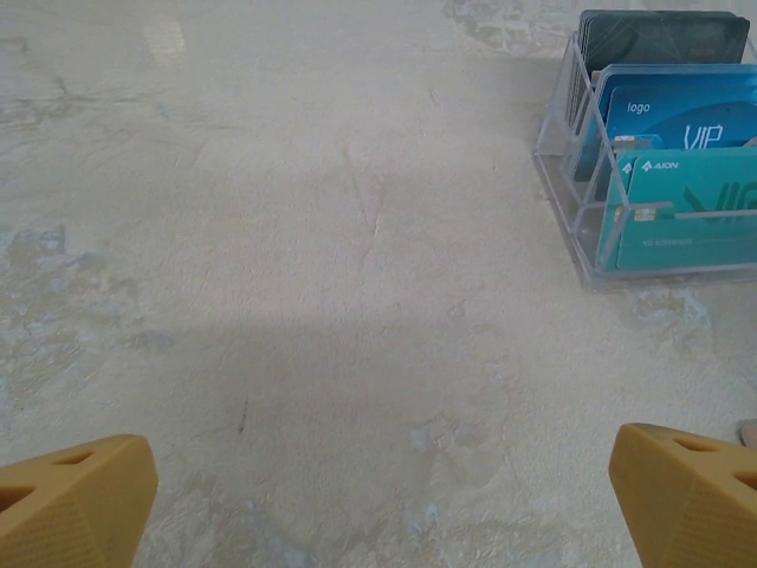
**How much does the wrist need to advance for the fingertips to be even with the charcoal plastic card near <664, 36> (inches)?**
7 inches

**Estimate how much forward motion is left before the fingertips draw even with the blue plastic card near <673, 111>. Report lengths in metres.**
0.17 metres

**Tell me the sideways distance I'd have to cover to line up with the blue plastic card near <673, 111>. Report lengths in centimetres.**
right: 14 centimetres

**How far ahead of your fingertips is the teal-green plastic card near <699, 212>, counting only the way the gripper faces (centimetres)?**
15 centimetres

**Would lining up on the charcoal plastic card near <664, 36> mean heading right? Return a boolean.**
true

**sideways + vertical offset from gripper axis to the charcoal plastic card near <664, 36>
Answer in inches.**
right: 6 inches; up: 3 inches

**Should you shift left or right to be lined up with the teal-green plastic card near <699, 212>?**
right

